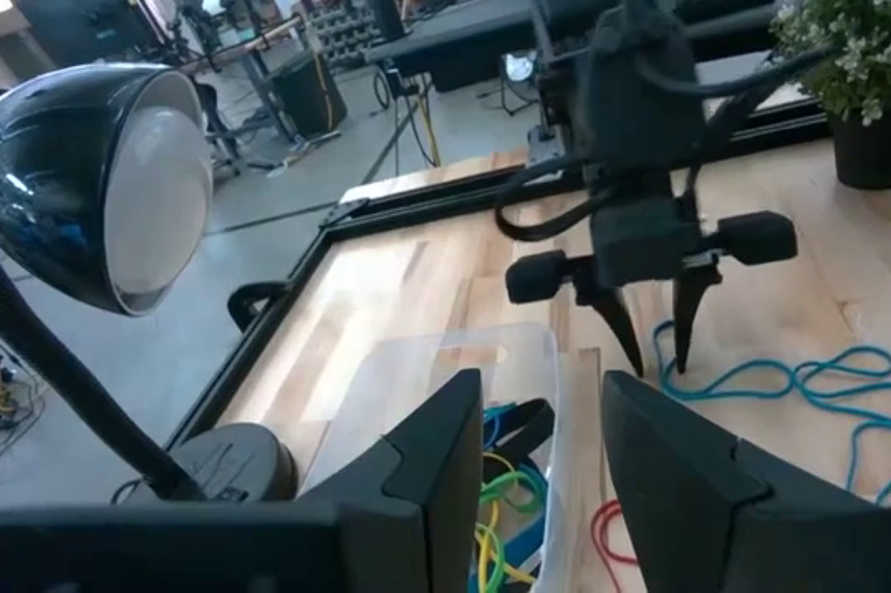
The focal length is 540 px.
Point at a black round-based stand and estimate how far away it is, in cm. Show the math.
Pixel: (237, 461)
Edges: (182, 466), (294, 460)
Size in pixels = √((294 − 182)² + (466 − 460)²) = 112 px
Real size ≈ 8.8 cm
Distance = focal length × real size / size in pixels = 540 × 8.8 / 112 = 42.4 cm
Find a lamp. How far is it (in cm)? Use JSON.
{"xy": [86, 186], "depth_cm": 22.4}
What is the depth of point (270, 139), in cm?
450.0
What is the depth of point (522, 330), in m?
0.48
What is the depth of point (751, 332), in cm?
39.7
